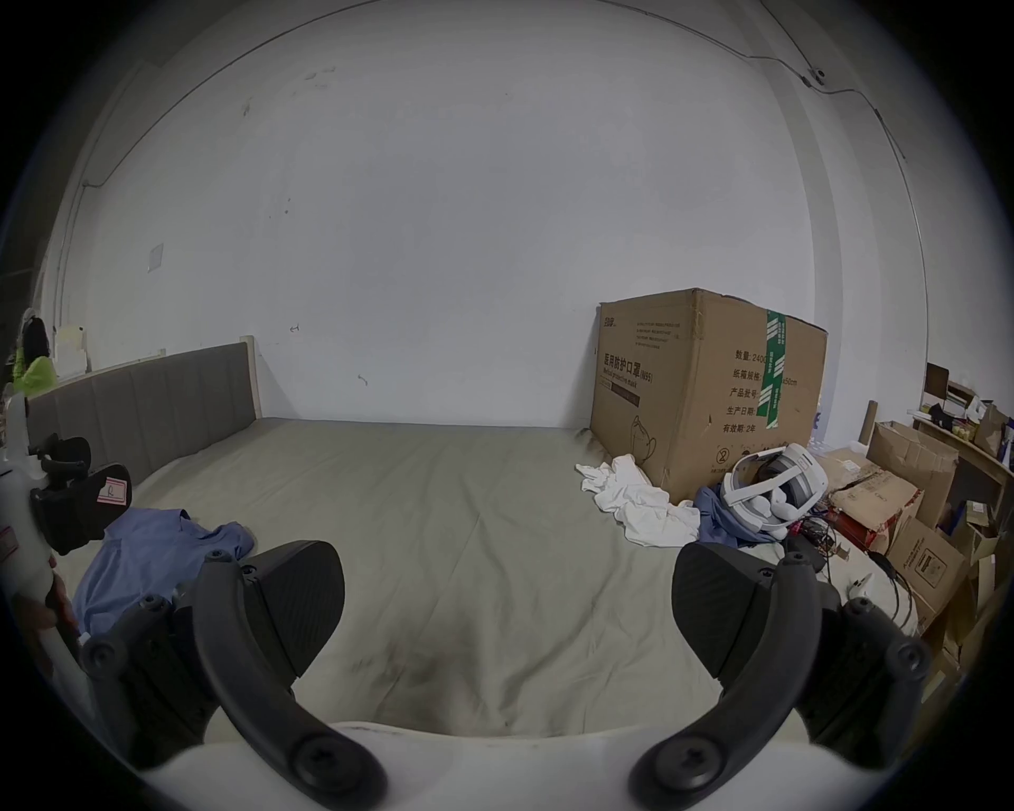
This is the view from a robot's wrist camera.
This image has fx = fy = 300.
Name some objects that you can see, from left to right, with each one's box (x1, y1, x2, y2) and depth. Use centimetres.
- white cloth: [576, 455, 700, 548], 54.5 cm
- large brown cardboard box: [591, 289, 827, 501], 53.5 cm
- blue cloth: [694, 486, 776, 548], 49.5 cm

